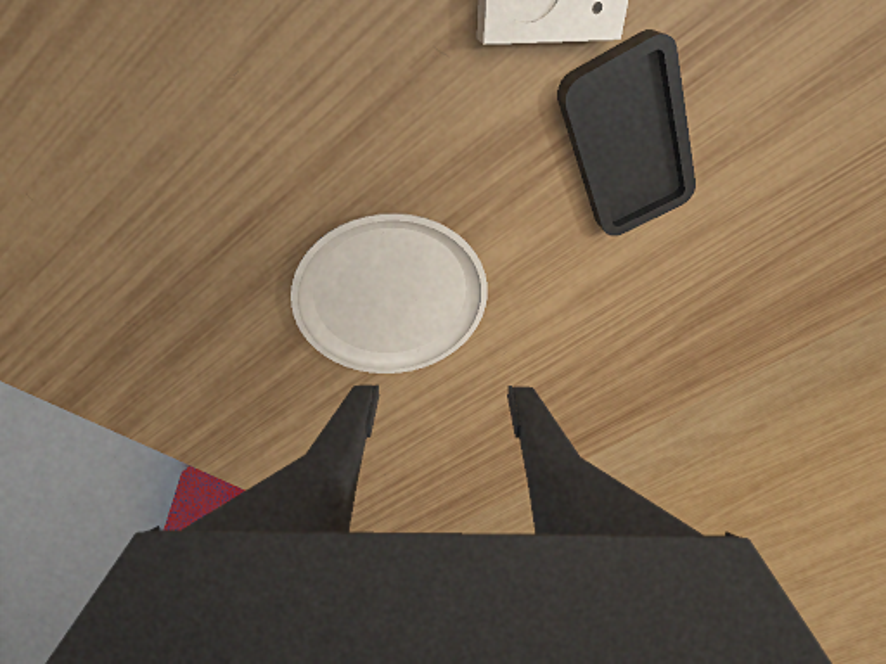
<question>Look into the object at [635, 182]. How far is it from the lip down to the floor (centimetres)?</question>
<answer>0.8</answer>
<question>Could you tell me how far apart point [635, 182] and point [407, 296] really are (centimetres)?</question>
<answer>18.2</answer>
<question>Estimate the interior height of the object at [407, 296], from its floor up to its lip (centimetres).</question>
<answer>0.9</answer>
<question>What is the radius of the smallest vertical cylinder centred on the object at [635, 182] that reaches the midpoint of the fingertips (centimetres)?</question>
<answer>15.4</answer>
